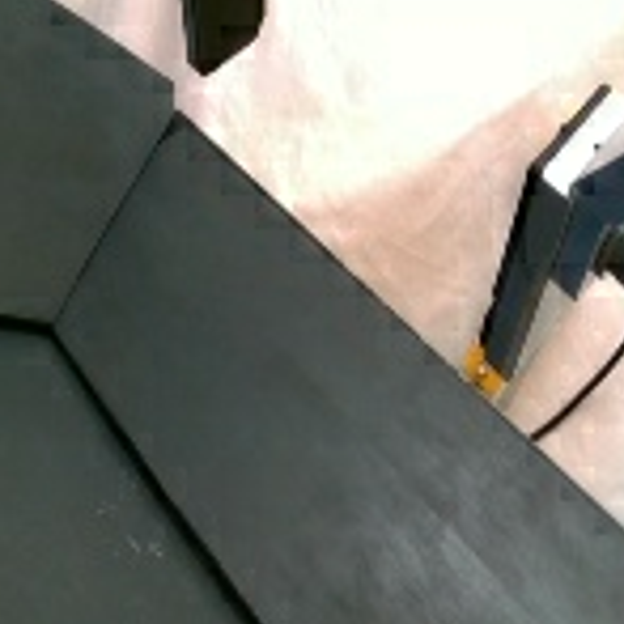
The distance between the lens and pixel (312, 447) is 45.2 centimetres.
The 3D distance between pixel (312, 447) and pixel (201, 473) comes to 7.5 centimetres.
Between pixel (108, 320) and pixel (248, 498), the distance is 16.5 centimetres.
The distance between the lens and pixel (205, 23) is 14.1 centimetres.
